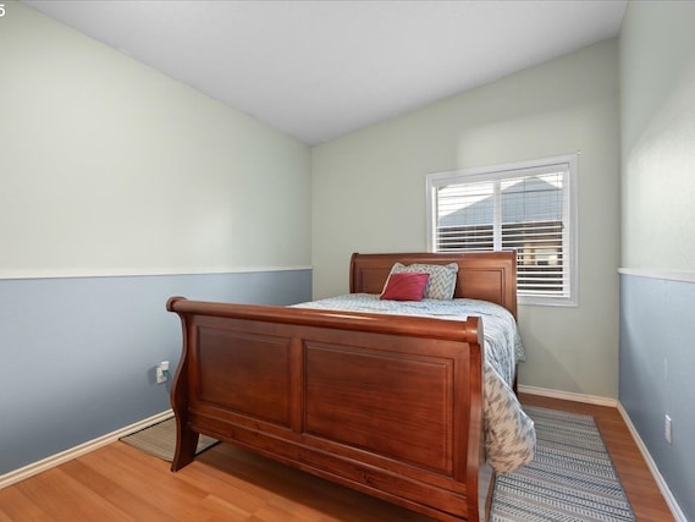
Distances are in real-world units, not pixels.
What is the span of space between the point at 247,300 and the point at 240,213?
82 cm

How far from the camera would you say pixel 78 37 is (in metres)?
2.11

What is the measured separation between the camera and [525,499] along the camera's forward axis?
171 cm

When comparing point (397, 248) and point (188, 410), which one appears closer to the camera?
point (188, 410)

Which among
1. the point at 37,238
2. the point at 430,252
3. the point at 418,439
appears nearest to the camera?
the point at 418,439

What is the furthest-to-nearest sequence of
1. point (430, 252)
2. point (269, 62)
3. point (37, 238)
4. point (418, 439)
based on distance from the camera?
point (430, 252) → point (269, 62) → point (37, 238) → point (418, 439)

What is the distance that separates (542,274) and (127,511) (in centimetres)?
325

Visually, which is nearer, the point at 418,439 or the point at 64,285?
the point at 418,439

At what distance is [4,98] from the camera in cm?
182

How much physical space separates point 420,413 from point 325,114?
119 inches

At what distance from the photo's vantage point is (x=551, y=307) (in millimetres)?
3033

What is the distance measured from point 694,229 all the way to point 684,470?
99 centimetres

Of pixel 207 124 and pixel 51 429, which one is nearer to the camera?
pixel 51 429

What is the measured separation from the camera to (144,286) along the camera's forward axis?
2.47m

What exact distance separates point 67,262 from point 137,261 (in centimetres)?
42

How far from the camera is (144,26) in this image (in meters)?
2.11

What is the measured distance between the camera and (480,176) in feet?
10.9

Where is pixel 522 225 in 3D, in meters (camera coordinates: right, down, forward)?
(1.55, -0.32, 3.19)

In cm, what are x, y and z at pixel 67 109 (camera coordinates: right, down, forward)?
(-167, -90, 207)

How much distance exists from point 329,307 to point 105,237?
1.55m

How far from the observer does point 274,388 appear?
1.68 metres

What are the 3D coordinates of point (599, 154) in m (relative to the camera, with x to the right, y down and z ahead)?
(2.00, -0.85, 2.87)

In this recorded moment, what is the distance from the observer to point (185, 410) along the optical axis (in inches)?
76.8
